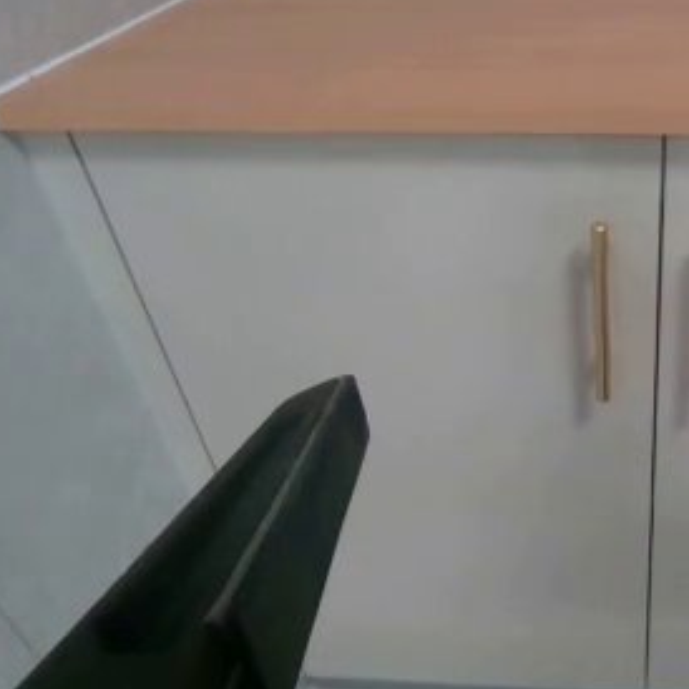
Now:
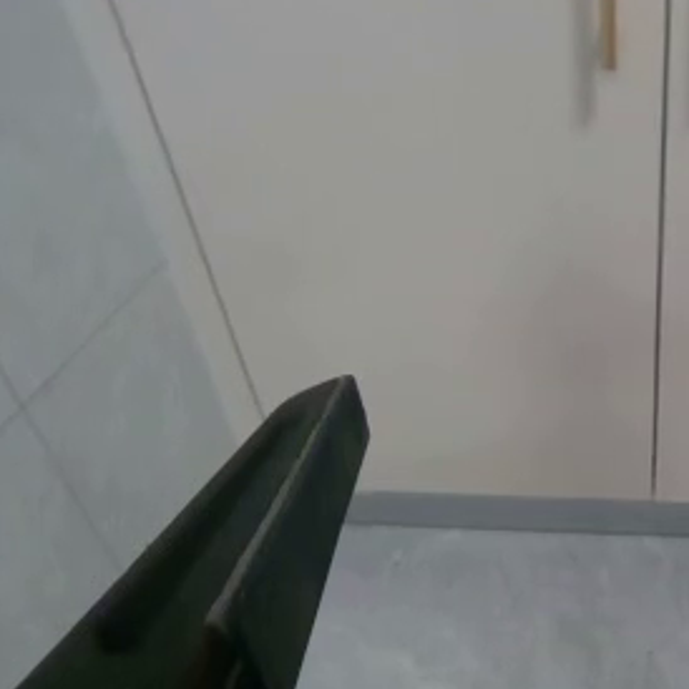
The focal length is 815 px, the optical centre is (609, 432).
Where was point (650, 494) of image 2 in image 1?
[641, 684]
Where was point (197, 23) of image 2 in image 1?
[227, 348]
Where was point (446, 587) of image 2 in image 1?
out of view
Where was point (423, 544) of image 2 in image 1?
out of view
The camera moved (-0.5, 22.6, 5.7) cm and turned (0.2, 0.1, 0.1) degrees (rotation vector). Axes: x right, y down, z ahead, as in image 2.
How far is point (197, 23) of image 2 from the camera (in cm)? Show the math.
Match in image 1: (227, 348)
Lens distortion: small
Without the rotation = (227, 348) rotated by (-0.2, -0.1, -0.1) degrees = (225, 351)
Shift in y = 351 - 23 = 328 px
Pixels from centre = 351 - 432 = -81 px
Depth = (focal length * move down - pixels from centre * move ahead) / shift = (815 * 22.6 - (-81) * 5.7) / 328 = (18419 - (-461.7)) / 328 = 18880.7 / 328 = 57.6 cm
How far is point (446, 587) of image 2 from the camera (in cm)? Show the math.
Match in image 1: out of view, so can't triangulate
Estimated depth ~ 92.7 cm
